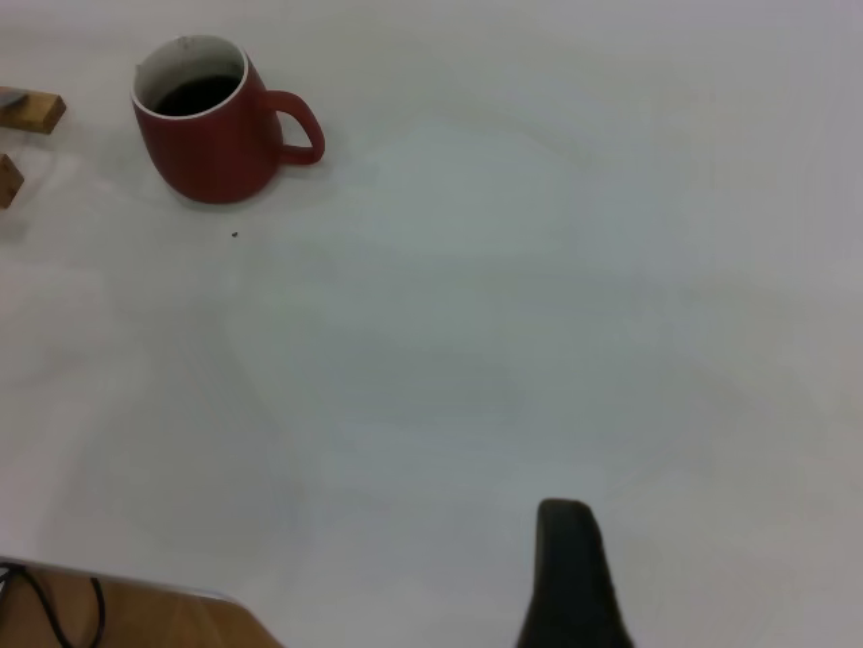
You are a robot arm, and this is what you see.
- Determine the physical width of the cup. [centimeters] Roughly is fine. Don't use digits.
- nine centimetres
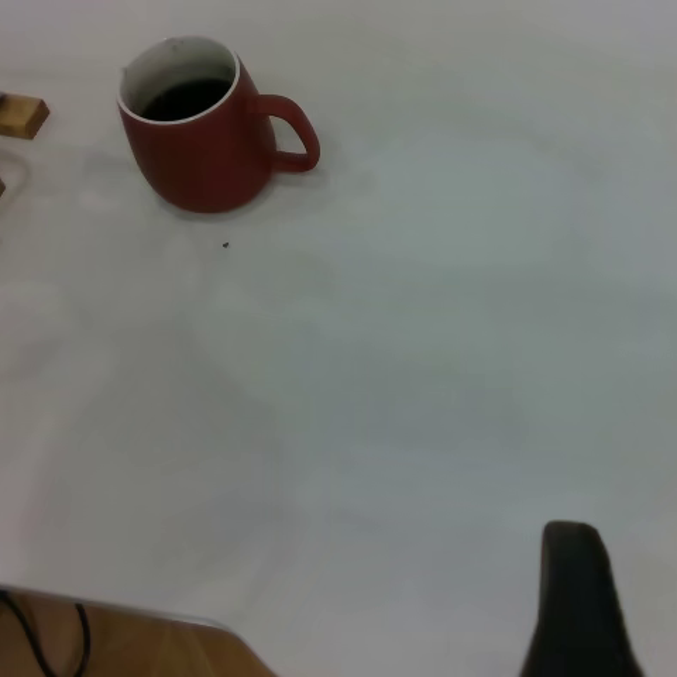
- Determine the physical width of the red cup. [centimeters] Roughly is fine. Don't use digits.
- nine centimetres
